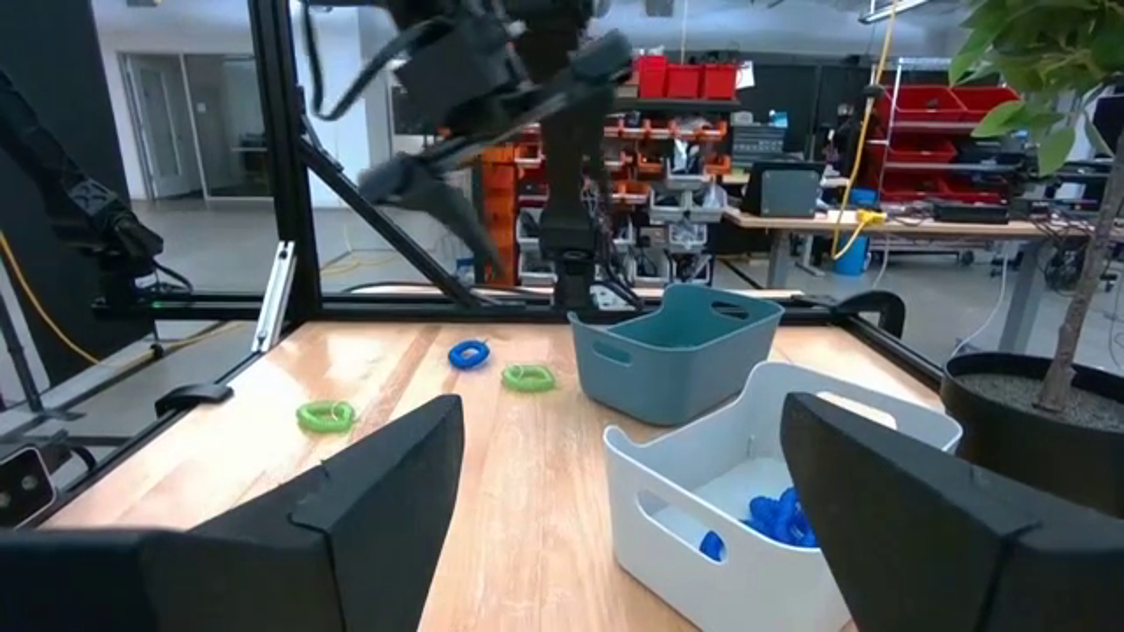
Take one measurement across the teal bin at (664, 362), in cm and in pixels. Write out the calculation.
True span: about 19.3 cm
Opposite edges: (580, 381), (775, 328)
Apparent span = sqrt((775 - 580)^2 + (381 - 328)^2) = 202 px
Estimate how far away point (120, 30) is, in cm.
434.1
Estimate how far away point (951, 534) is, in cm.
6.5
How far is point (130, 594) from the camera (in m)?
0.04
